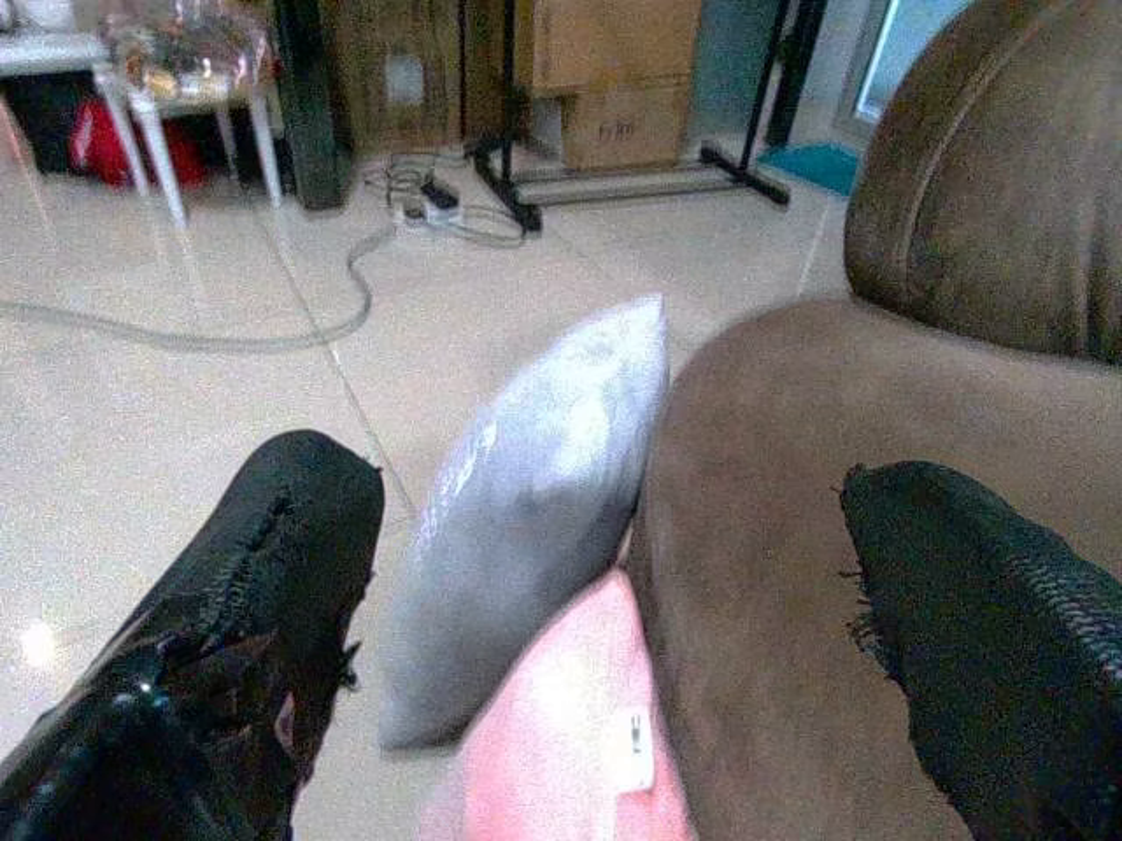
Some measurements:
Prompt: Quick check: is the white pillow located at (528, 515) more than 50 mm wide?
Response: Yes.

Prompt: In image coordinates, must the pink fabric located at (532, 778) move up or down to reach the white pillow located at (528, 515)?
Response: Up.

